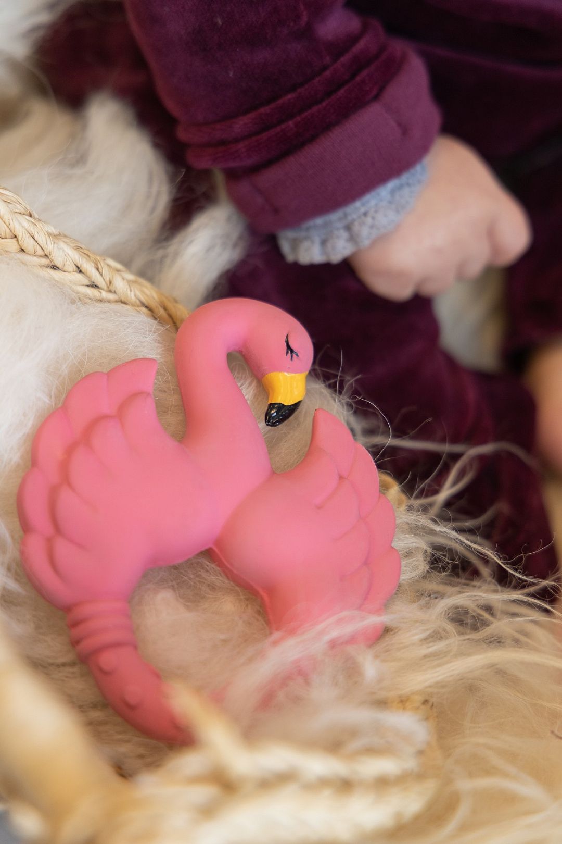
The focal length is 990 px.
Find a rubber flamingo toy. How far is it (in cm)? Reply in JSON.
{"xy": [200, 501], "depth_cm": 23.0}
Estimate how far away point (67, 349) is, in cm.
25.3
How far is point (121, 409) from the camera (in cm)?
23.4
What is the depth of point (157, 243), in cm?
32.1
